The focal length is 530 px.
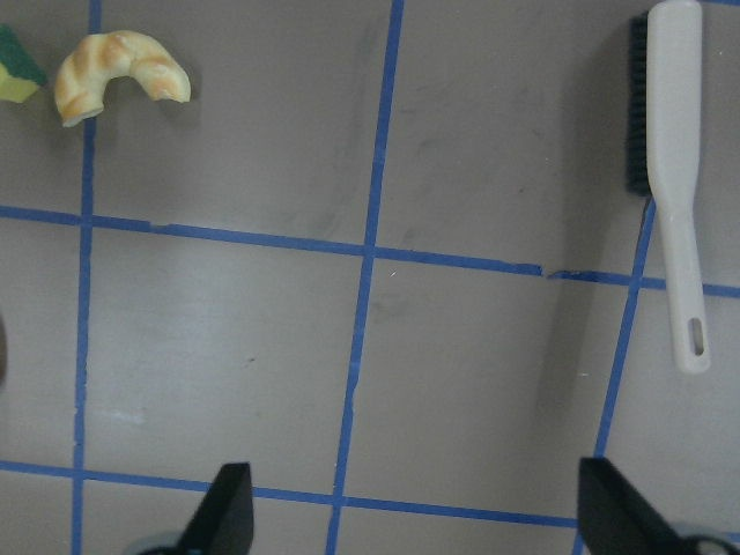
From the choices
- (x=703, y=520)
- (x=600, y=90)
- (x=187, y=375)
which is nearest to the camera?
(x=600, y=90)

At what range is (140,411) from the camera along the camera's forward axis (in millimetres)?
494

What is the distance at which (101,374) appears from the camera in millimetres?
487

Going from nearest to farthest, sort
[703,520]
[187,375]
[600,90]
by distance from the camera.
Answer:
[600,90], [187,375], [703,520]

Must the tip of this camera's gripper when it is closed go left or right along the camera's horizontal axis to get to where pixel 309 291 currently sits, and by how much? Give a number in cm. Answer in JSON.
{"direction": "left", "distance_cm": 7.1}

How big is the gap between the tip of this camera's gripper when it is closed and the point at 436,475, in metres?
0.376

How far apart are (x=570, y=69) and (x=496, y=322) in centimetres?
22.4

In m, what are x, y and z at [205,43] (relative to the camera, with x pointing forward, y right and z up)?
(0.440, -0.142, 0.190)

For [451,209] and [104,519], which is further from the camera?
[104,519]

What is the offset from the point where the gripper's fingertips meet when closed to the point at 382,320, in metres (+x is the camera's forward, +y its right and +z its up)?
(0.322, -0.006, 0.018)

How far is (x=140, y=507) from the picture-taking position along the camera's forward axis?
0.510 m

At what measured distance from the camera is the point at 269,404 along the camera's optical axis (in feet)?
1.621

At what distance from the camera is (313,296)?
477 millimetres

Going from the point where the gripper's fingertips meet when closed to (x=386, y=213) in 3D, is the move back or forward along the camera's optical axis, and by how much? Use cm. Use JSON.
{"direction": "forward", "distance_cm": 30.5}

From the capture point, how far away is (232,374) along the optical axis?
0.489m

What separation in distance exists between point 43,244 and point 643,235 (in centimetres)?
52.7

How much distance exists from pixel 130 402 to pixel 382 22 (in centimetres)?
40.3

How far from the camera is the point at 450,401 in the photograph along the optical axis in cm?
49.6

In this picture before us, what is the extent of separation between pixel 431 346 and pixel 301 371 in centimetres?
12.2

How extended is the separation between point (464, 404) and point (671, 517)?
0.238m

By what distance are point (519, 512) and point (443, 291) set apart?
0.232 m

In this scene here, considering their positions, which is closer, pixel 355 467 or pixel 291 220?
pixel 291 220

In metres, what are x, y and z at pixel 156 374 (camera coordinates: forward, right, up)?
(0.488, -0.201, -0.091)

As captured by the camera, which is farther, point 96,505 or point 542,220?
point 96,505

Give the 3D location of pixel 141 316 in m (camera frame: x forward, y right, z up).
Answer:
(0.478, -0.211, -0.038)

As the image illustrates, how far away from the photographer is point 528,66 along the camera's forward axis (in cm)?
44.4

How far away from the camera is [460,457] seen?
0.505m
